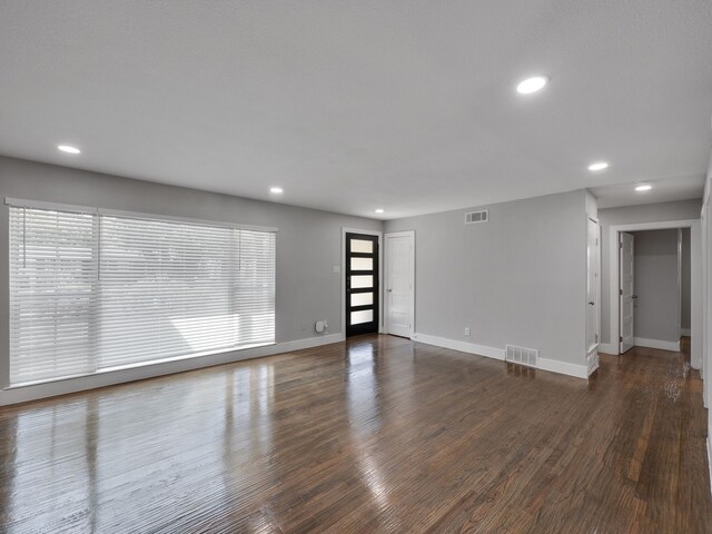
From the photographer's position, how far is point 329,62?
5.68ft

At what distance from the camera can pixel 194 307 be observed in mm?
4582

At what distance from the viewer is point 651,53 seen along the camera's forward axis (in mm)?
1618

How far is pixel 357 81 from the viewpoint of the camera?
1903 mm

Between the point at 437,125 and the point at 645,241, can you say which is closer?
the point at 437,125

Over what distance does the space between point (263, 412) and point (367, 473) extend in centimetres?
140

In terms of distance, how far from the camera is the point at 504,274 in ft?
16.8

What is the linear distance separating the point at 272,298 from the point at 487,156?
3.86 m

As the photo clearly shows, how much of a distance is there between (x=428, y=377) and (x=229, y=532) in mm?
3001

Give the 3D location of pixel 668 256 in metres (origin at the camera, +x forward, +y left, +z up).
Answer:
(5.85, -5.62, 0.19)

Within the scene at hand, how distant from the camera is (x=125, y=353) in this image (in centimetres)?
401

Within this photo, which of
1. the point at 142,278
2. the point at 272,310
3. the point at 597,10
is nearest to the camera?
the point at 597,10

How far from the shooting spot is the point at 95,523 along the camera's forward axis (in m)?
1.80

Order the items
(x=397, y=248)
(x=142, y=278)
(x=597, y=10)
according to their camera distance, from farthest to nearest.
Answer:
(x=397, y=248) > (x=142, y=278) > (x=597, y=10)

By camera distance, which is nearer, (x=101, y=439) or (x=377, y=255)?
(x=101, y=439)

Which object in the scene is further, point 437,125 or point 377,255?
point 377,255

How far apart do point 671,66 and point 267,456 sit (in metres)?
3.49

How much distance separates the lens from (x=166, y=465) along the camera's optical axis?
7.72 ft

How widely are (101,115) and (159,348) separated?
3001 mm

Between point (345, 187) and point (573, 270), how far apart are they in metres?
3.28

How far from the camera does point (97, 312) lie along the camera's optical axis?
3.80 m

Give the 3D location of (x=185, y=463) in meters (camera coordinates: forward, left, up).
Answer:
(2.38, 1.25, -1.44)

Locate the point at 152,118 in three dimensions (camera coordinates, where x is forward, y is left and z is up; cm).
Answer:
(241, 150, 110)
